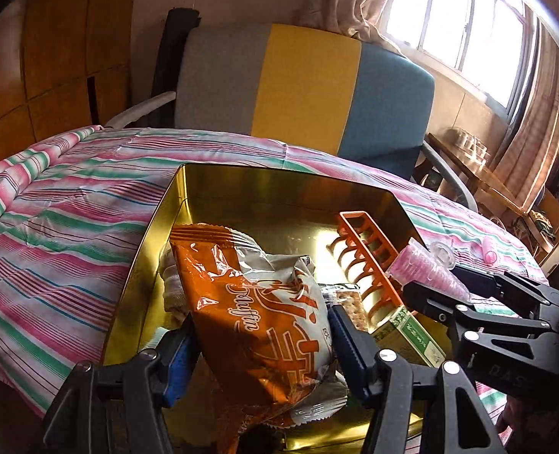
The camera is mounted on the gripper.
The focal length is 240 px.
is the gold tin @ (180, 193) behind the snack bag @ (256, 315) depth-wise
Write 1 for yes and 0 for no.
Answer:
1
Is point (312, 257) more than 30 cm from where the picture was taken? Write 1 for yes and 0 for no.
Answer:
0
Quick one: depth of point (104, 135)?
Answer:
42.9 cm.
How far into the scene is point (332, 356), counting from the camera?
Answer:
8.9 cm.
Say how far point (185, 167) is from point (332, 356).
Answer:
23.9 cm.
From this vantage point, how far off is point (185, 167)?
Answer:
24.6 cm.
How far from the camera would you say point (296, 373) is?
Answer:
7.6 cm.
Please compute the straight-line distance between point (247, 376) and point (104, 135).
Answer:
62.0 cm.
